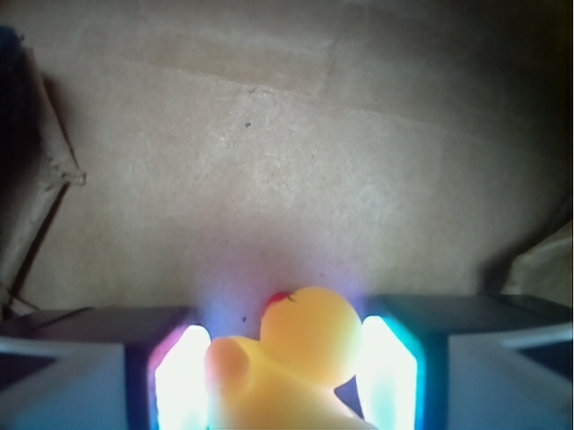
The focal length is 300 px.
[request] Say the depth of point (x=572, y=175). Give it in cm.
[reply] 8.0
